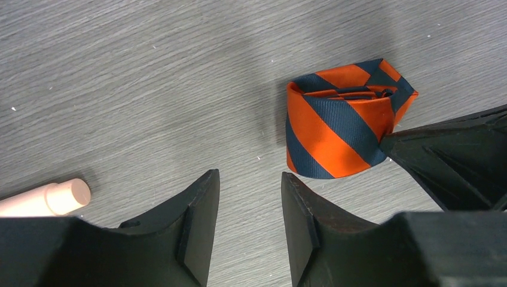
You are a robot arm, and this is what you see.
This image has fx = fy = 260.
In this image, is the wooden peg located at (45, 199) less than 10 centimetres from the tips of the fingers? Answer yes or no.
no

